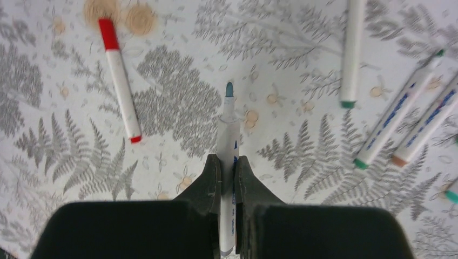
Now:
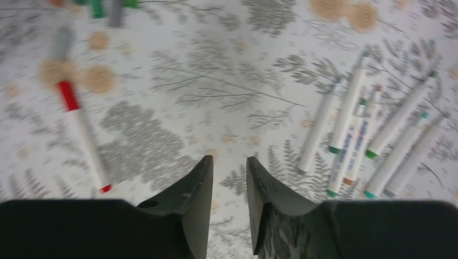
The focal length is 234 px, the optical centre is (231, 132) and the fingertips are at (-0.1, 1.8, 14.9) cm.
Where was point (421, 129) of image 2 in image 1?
out of view
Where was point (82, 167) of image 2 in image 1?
[115, 113]
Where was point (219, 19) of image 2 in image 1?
out of view
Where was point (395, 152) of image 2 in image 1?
out of view
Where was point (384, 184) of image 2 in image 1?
out of view
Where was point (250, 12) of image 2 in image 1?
out of view
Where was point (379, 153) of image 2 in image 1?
out of view
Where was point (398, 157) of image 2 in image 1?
out of view
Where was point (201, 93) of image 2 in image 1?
[248, 42]
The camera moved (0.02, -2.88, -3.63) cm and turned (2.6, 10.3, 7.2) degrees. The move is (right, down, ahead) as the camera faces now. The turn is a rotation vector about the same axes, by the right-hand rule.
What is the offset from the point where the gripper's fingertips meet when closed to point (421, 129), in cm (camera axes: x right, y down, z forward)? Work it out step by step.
Match in image 1: out of view, so can't triangulate
Estimated depth ≈ 25.3 cm
Right of the camera ≈ 20.8 cm
Down from the camera ≈ -0.3 cm
Offset = (right, down, depth) - fingertips = (20.8, -0.3, 25.3) - (-0.1, 1.8, 14.9) = (20.9, -2.1, 10.4) cm
Between the fingers? no
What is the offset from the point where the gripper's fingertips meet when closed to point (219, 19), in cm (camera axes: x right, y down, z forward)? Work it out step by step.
Match in image 1: out of view, so can't triangulate
Estimated depth ≈ 23.7 cm
Right of the camera = (x - centre x) · depth / focal length = (219 - 231) · 23.7 / 234 = -1.2 cm
Down from the camera = (y - centre y) · depth / focal length = (19 - 132) · 23.7 / 234 = -11.4 cm
Offset = (right, down, depth) - fingertips = (-1.2, -11.4, 23.7) - (-0.1, 1.8, 14.9) = (-1.1, -13.2, 8.8) cm
Between the fingers? no
